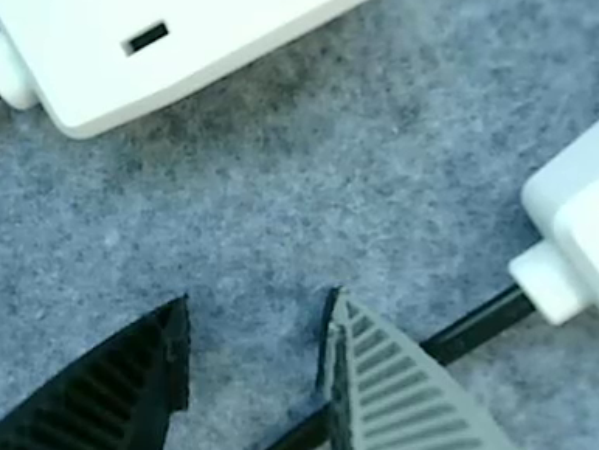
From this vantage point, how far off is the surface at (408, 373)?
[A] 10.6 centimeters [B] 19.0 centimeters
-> [A]
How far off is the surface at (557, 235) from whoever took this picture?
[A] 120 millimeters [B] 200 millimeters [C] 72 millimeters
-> [A]
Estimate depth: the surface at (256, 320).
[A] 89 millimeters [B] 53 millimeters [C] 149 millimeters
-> [C]
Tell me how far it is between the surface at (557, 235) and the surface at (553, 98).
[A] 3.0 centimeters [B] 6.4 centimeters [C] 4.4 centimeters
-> [A]
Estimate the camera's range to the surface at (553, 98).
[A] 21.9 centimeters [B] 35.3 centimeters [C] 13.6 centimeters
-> [C]
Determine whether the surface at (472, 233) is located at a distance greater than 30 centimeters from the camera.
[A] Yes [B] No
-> [B]
